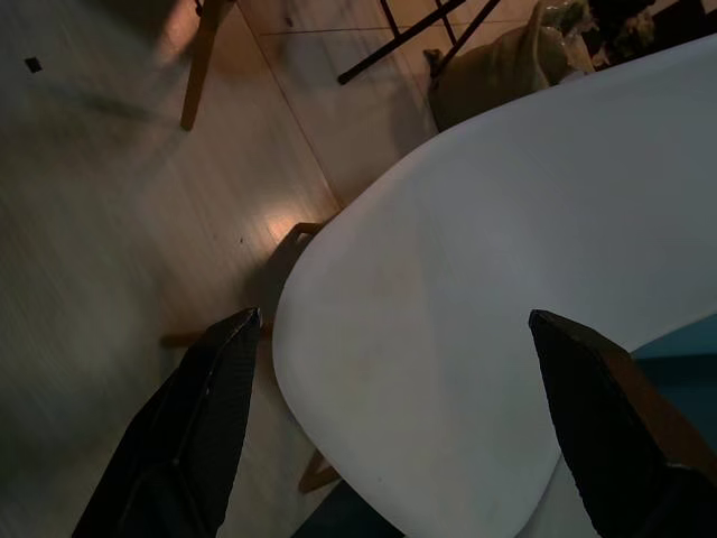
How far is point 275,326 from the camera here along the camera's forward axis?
0.447m

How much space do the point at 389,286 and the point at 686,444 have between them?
1.441 ft

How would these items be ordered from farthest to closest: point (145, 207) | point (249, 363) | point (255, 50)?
point (255, 50)
point (145, 207)
point (249, 363)

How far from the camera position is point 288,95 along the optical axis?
1.057m

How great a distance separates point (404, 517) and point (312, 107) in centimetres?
91.1

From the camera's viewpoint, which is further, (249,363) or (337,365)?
(337,365)

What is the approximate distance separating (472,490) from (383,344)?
20.7 cm

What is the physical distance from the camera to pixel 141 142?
32.46 inches

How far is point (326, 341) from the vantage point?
448mm

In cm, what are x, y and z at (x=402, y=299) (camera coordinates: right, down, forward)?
(5.2, 4.5, 51.5)

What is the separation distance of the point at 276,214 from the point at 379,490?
629 millimetres

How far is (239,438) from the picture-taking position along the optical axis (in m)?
0.092

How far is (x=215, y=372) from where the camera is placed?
0.082 metres

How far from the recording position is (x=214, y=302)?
32.77 inches

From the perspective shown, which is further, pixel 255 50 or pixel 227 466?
pixel 255 50

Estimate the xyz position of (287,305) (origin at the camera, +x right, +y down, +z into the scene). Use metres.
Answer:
(-0.068, 0.044, 0.441)

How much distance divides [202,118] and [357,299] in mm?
617

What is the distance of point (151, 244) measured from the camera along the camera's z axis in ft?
2.605

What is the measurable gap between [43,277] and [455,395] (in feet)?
2.081

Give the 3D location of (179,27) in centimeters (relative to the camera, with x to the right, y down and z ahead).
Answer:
(-35.8, -47.1, 91.6)

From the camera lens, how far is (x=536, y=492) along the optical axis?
57.1cm

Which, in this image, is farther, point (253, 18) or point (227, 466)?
point (253, 18)

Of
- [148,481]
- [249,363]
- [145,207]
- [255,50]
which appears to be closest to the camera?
[148,481]
